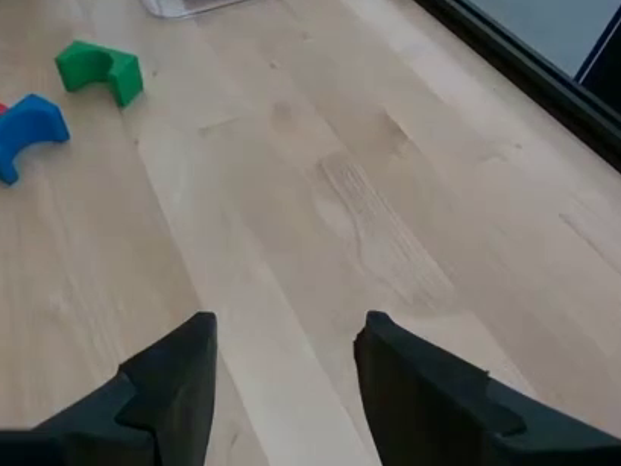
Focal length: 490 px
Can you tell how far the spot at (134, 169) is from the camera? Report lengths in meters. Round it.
I'd estimate 0.34 meters.
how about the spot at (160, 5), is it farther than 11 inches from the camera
yes
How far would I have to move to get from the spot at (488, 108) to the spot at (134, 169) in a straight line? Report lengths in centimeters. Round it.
approx 27 centimeters
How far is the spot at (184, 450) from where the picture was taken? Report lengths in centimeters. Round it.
I'd say 7 centimeters.
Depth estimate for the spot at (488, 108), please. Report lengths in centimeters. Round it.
It's about 40 centimeters away.
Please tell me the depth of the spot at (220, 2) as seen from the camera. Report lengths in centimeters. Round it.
Maybe 48 centimeters.
